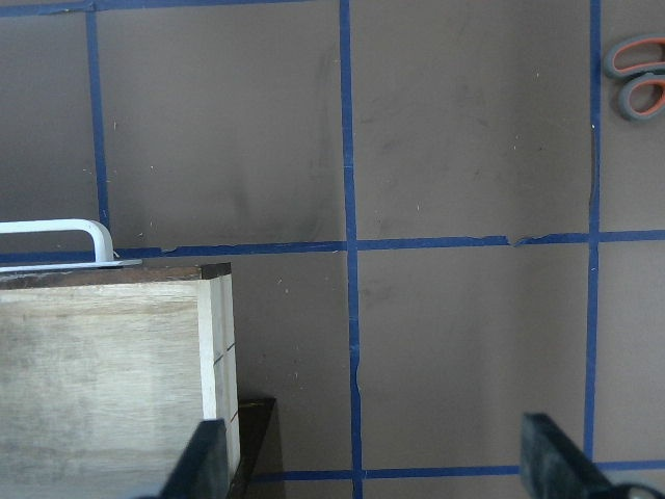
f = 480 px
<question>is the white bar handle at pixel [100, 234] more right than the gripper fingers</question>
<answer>nope</answer>
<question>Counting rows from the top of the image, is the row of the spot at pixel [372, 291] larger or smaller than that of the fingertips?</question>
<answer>smaller</answer>
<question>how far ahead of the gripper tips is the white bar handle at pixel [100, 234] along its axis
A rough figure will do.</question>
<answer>approximately 172 millimetres</answer>
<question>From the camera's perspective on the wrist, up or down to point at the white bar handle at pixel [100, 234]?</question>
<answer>up</answer>
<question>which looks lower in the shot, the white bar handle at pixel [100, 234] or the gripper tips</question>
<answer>the gripper tips</answer>
